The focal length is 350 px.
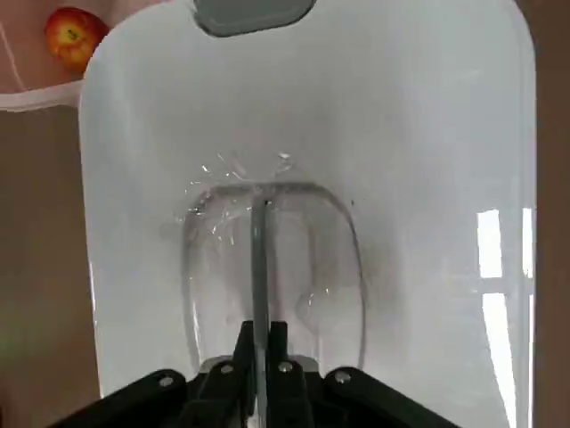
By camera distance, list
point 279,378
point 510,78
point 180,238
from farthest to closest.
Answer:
point 180,238, point 510,78, point 279,378

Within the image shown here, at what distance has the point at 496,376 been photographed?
0.554ft

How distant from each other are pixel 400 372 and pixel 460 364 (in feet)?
0.099

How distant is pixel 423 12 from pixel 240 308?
0.171 meters

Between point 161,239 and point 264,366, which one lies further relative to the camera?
point 161,239

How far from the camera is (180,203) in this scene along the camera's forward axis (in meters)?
0.191

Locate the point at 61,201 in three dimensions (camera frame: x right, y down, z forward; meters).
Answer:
(-0.269, -0.017, 0.409)

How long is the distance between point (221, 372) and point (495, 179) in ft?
0.486

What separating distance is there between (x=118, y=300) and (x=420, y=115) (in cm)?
18.6

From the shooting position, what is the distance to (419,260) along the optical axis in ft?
0.572

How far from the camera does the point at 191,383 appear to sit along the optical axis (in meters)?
0.109

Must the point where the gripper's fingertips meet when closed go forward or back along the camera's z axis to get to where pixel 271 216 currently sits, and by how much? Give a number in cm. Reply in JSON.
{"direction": "forward", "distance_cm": 2.6}

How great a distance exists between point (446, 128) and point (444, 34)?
0.043 meters

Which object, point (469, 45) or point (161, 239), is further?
point (161, 239)

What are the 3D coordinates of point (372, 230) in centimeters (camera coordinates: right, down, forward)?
(4.5, 0.8, 17.8)

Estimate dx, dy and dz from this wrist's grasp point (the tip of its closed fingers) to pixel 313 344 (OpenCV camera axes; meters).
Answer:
(0.023, 0.013, 0.026)

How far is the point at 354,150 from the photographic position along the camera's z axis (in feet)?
0.574

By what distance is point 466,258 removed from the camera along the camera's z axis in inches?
6.67

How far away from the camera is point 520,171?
161 millimetres

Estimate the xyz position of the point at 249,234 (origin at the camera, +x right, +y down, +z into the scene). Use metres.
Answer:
(-0.019, 0.010, 0.183)

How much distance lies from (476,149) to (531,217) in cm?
5.1

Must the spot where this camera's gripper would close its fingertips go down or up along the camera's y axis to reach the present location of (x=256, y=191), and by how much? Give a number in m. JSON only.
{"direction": "up", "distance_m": 0.067}

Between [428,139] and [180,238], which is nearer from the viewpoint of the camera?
[428,139]

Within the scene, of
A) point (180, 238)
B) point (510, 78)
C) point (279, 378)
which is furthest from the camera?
point (180, 238)

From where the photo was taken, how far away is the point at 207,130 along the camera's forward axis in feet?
0.603

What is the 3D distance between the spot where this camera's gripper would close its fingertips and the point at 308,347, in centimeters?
3.6

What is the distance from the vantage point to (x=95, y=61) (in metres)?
0.176
